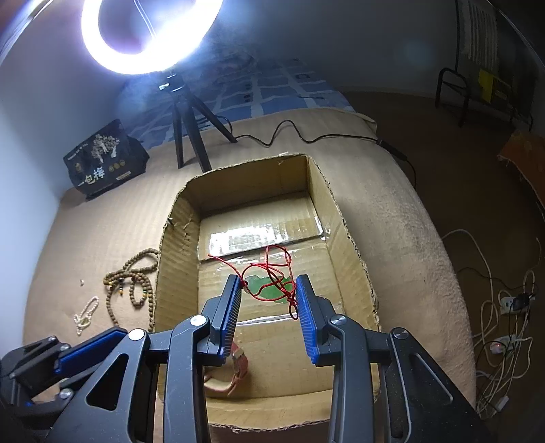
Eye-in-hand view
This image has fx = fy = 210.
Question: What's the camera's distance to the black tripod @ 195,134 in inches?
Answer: 11.9 inches

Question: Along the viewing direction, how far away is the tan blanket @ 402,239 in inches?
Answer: 8.5 inches

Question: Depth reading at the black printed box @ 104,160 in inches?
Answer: 14.8 inches

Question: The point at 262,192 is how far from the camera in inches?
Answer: 10.8 inches

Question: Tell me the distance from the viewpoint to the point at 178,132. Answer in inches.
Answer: 13.2 inches

